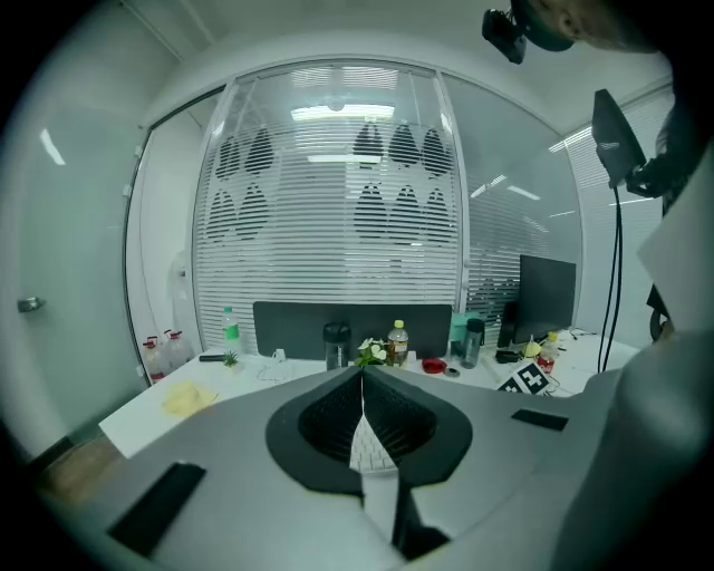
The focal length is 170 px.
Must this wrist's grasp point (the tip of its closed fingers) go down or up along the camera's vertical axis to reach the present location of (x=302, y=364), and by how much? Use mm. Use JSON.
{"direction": "down", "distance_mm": 257}

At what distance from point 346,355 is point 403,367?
208 mm

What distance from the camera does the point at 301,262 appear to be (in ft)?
2.160

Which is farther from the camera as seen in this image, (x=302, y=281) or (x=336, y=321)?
(x=302, y=281)

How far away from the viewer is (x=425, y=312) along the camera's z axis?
61.5cm

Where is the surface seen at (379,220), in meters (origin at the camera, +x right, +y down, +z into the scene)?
(0.087, -0.266, 0.661)

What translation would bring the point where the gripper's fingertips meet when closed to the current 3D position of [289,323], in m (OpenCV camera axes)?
(-0.269, 0.095, 0.490)

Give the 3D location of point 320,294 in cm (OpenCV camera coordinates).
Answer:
(-15.3, 4.1, 66.8)

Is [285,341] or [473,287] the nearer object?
[285,341]

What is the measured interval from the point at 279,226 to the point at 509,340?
1.195 meters

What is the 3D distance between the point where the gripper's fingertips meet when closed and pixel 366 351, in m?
0.437

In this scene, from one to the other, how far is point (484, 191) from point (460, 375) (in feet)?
2.710

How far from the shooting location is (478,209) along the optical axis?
64.1 centimetres

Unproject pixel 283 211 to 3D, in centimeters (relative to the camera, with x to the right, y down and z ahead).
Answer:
(-31.3, -31.0, 63.9)

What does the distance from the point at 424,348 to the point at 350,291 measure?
0.379 metres

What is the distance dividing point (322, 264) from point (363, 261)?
16.2 centimetres

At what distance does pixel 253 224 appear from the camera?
2.090ft

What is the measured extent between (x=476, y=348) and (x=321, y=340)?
59.8 centimetres

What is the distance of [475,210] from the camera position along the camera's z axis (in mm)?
641

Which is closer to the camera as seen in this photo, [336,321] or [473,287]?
[336,321]

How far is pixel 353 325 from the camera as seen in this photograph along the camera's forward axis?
1.997 feet

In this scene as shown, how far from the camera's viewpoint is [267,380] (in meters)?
0.487

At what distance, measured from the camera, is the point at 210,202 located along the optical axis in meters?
0.611

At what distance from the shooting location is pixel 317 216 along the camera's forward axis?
64.9 cm

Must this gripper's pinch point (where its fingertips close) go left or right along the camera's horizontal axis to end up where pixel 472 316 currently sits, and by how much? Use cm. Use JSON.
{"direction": "right", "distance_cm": 48.4}
